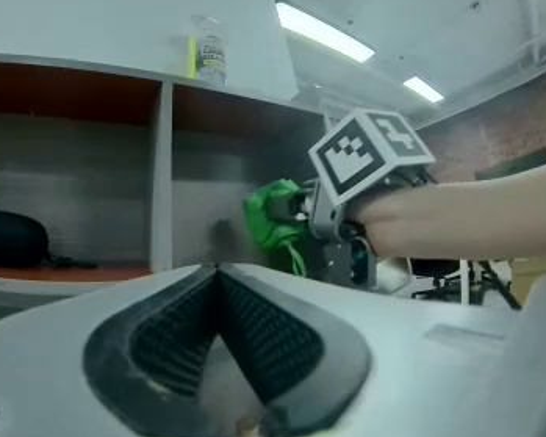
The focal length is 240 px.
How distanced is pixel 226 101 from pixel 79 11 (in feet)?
1.16

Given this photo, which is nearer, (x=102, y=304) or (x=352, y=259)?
(x=102, y=304)

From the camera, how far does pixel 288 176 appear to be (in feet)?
1.46

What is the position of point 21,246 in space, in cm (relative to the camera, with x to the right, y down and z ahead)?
(-24.1, 4.8, 15.7)

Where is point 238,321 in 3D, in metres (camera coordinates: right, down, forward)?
(-0.014, 0.047, 0.107)

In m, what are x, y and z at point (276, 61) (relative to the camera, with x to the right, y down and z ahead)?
(0.025, -0.370, 0.493)

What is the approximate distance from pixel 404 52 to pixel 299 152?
3264 millimetres

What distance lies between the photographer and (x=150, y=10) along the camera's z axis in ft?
1.00

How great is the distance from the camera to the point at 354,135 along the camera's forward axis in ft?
0.66

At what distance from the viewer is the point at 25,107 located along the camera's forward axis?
0.17 meters

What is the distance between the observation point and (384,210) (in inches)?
8.20

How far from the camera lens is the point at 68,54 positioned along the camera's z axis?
21.8 cm

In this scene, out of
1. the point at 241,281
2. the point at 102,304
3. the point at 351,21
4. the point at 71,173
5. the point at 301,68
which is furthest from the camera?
the point at 301,68

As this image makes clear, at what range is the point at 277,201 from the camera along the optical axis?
0.32 m

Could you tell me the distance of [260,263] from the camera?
42.1 centimetres

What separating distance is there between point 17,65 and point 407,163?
1.222ft

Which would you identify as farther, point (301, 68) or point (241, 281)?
point (301, 68)

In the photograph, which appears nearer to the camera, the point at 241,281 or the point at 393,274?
the point at 241,281

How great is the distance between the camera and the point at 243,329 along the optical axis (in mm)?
104

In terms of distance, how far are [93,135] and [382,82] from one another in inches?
156.11

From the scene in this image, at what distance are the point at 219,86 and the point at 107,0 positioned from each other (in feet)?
1.14

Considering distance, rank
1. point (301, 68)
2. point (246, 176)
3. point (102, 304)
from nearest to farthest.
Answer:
1. point (102, 304)
2. point (246, 176)
3. point (301, 68)

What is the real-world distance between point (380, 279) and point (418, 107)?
526.4cm
